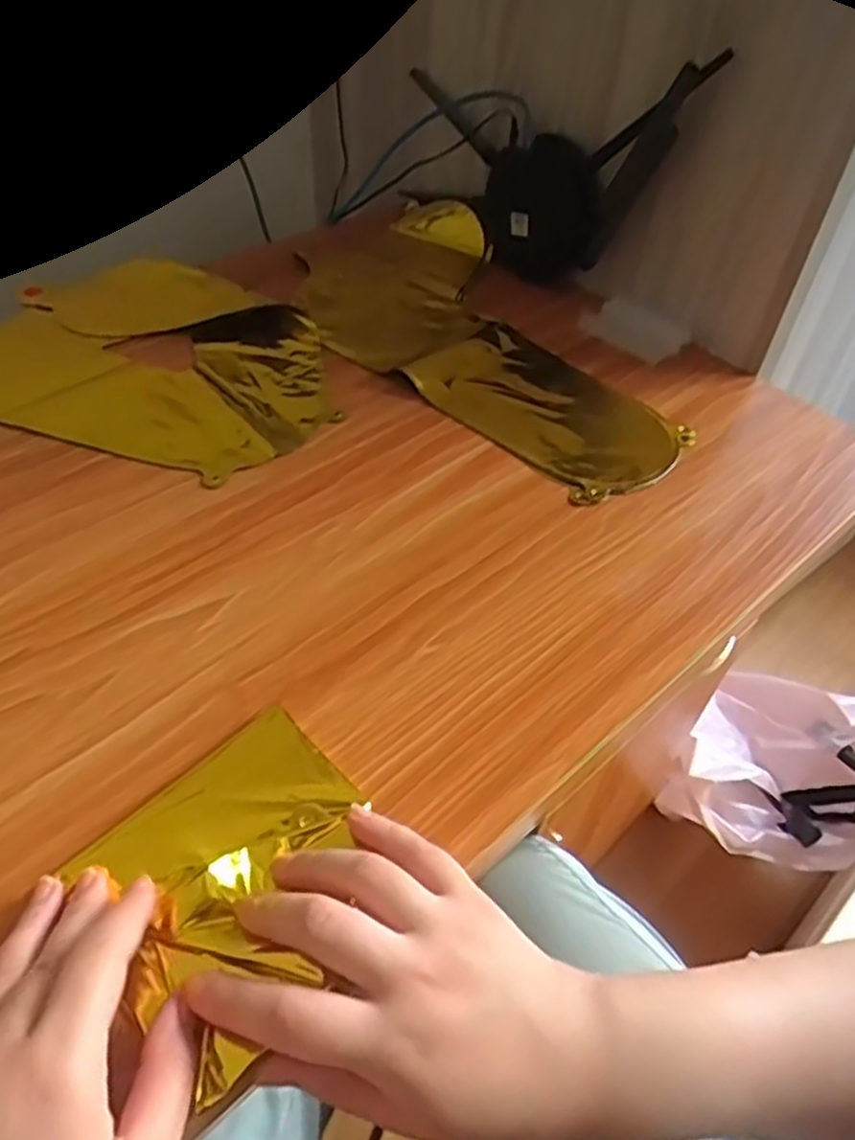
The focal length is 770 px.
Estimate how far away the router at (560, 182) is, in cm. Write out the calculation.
Edges: (412, 68), (721, 68)
True size ≈ 27.0 cm
Size in pixels = 721 − 412 = 309 px
Depth = focal length × true size / size in pixels = 770 × 27.0 / 309 = 67.3 cm
